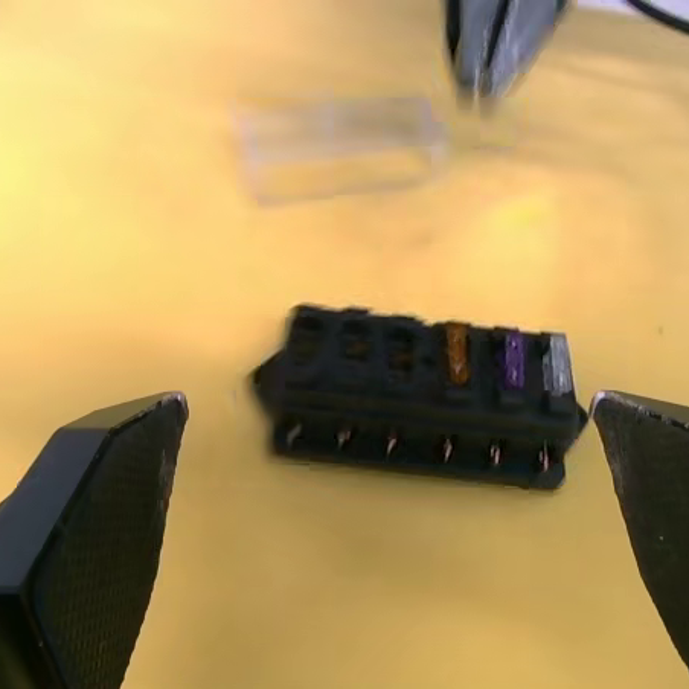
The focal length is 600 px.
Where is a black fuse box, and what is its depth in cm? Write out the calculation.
Position in the image: (458, 400)
Endpoints: (411, 469), (429, 326)
Apparent size = √((429 - 411)² + (469 - 326)²) = 144 px
Real size ≈ 4.3 cm
Depth = focal length · real size / apparent size = 600 · 4.3 / 144 = 17.9 cm
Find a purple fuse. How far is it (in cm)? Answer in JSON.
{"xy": [514, 342], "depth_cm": 17.5}
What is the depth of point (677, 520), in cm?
7.8
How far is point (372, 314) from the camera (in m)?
0.18
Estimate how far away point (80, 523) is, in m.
0.06
